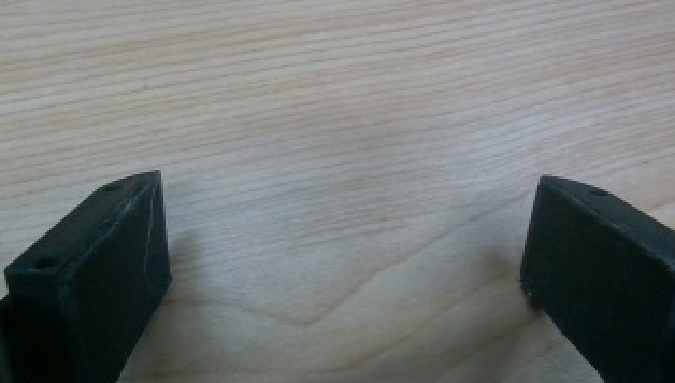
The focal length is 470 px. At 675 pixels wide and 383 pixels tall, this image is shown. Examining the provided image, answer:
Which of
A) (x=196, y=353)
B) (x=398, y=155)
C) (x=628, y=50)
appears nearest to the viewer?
(x=196, y=353)

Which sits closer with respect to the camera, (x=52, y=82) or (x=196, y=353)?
(x=196, y=353)

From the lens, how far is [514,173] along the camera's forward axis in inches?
4.56

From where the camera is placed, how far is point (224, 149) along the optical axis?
11.4cm

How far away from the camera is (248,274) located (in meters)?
0.100

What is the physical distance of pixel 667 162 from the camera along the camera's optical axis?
0.120 metres

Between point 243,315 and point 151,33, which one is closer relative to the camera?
point 243,315

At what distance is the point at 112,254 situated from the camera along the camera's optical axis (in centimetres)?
6.7

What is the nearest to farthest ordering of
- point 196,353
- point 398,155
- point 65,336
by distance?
1. point 65,336
2. point 196,353
3. point 398,155

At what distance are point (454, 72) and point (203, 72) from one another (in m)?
0.068

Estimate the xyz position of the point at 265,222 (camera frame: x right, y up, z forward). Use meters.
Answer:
(-0.017, -0.007, 0.106)

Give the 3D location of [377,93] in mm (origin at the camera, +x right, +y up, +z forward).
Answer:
(10, 26, 124)

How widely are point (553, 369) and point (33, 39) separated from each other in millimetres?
154

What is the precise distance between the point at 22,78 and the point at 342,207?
9.3cm

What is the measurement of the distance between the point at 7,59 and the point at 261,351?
0.107 meters

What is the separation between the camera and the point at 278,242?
10.4 cm

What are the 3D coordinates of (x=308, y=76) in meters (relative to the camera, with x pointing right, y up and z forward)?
(-0.008, 0.031, 0.125)

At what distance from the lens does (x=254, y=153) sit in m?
0.114

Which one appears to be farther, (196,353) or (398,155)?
(398,155)

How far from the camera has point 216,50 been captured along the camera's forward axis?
0.418ft

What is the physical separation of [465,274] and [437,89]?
5.0 centimetres

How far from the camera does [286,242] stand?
0.341 ft

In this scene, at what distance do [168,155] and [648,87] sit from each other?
0.128 metres
